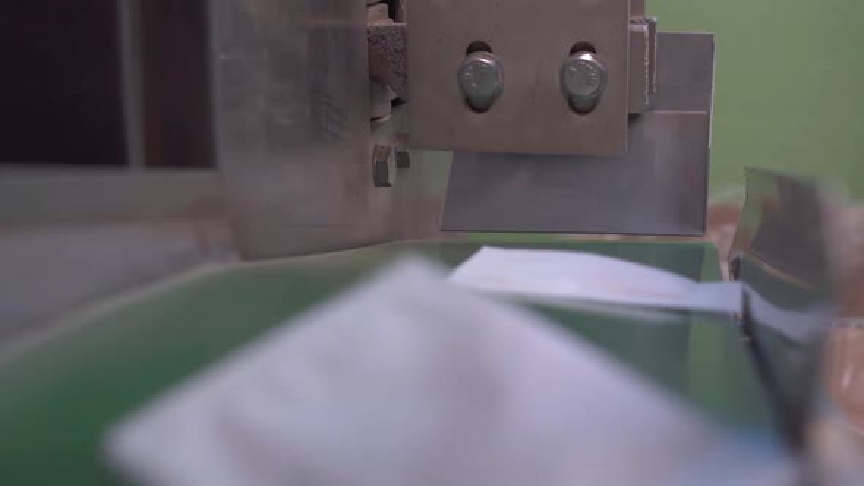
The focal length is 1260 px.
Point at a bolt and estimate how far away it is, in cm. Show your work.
Position in the image: (583, 81)
Opposite edges: (583, 51), (583, 113)
Span in the image = 113 − 51 = 62 px
True span ≈ 1.5 cm
Distance from the camera = focal length × true span / span in the image = 1260 × 1.5 / 62 = 30.5 cm
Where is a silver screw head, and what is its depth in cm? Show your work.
Position in the image: (481, 79)
Opposite edges: (481, 110), (482, 51)
Span in the image = √((482 − 481)² + (110 − 51)²) = 59 px
True span ≈ 1.4 cm
Distance from the camera = focal length × true span / span in the image = 1260 × 1.4 / 59 = 29.9 cm
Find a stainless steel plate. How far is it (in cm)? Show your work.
Position in the image: (606, 183)
Opposite edges: (448, 230), (709, 122)
Span in the image = √((709 − 448)² + (230 − 122)²) = 282 px
True span ≈ 7.2 cm
Distance from the camera = focal length × true span / span in the image = 1260 × 7.2 / 282 = 32.2 cm
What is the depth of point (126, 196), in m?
0.229
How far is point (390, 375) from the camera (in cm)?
18.3
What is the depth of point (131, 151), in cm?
23.0
